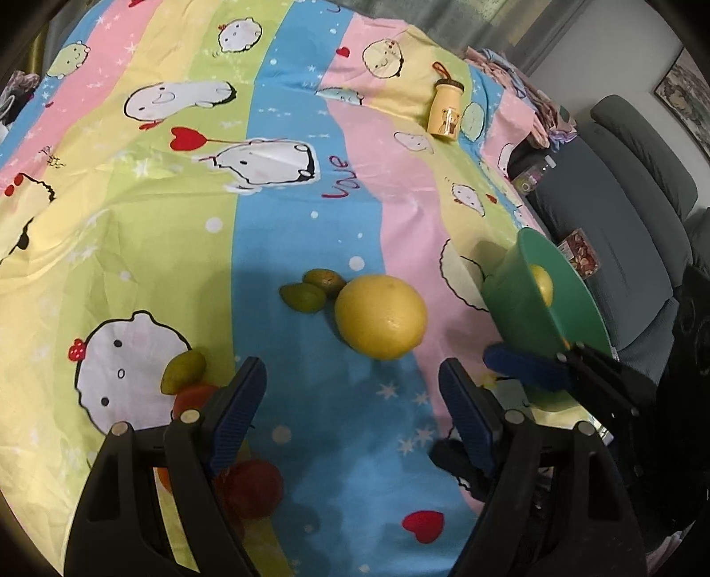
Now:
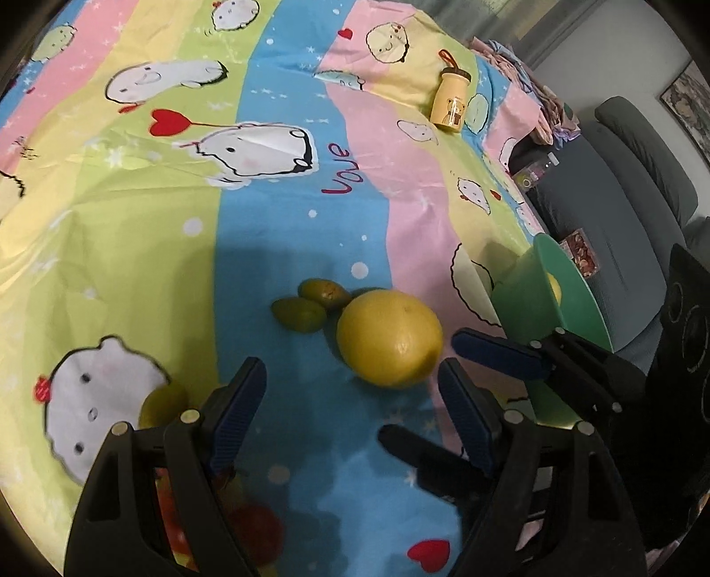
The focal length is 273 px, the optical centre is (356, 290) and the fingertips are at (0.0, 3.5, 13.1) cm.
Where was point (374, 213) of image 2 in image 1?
[369, 214]
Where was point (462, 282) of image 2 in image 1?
[450, 273]
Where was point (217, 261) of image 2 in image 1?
[234, 254]
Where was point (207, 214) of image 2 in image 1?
[225, 215]
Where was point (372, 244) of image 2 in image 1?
[368, 241]
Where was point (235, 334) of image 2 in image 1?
[248, 314]
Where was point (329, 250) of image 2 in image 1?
[329, 246]
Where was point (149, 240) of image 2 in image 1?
[176, 235]
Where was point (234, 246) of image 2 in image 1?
[248, 241]
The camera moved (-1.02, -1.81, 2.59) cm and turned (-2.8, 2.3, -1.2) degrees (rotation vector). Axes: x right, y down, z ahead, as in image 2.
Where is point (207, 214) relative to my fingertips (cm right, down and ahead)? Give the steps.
In image 1: (225, 215)
Lens distortion: large, but it mostly cancels out here
Corrected for the turn = (225, 215) rotated by (2.8, -2.3, 1.2) degrees = (211, 196)
Shift in y = 196 - 214 = -18 px
Pixels from centre = 196 - 290 = -94 px
Depth = (focal length * move down - pixels from centre * move ahead) / shift = (273 * (-1.81) - (-94) * 2.59) / (-18) = (-494.13 - (-243.46)) / (-18) = -250.67 / (-18) = 13.9 cm
Right of the camera ~ -8.8 cm
Down from the camera ~ -4.5 cm
Offset = (right, down, depth) - fingertips = (-8.8, -4.5, 13.9) - (0.0, 3.5, 13.1) = (-8.8, -8.0, 0.8) cm
Would the fingertips close on that exact spot? no
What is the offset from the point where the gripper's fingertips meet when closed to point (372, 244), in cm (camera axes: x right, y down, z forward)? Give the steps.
In image 1: (368, 241)
Lens distortion: small
Corrected for the turn = (368, 241) rotated by (2.8, -2.3, 1.2) degrees = (358, 227)
Shift in y = 227 - 244 = -17 px
Pixels from centre = 227 - 290 = -63 px
Depth = (focal length * move down - pixels from centre * move ahead) / shift = (273 * (-1.81) - (-63) * 2.59) / (-17) = (-494.13 - (-163.17)) / (-17) = -330.96 / (-17) = 19.5 cm
Right of the camera = (x - centre x) * depth / focal length = (372 - 356) * 19.5 / 273 = 1.1 cm
Down from the camera = (y - centre y) * depth / focal length = (244 - 290) * 19.5 / 273 = -3.3 cm
Offset = (right, down, depth) - fingertips = (1.1, -3.3, 19.5) - (0.0, 3.5, 13.1) = (1.1, -6.8, 6.4) cm
Would the fingertips close on that exact spot? no
